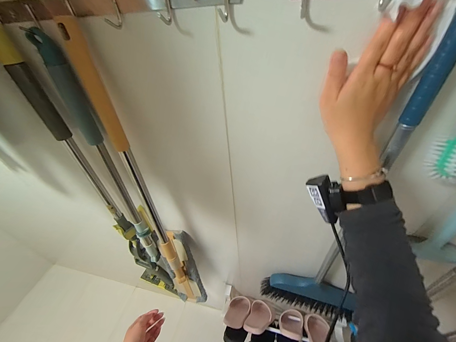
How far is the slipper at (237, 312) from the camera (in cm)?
90.5
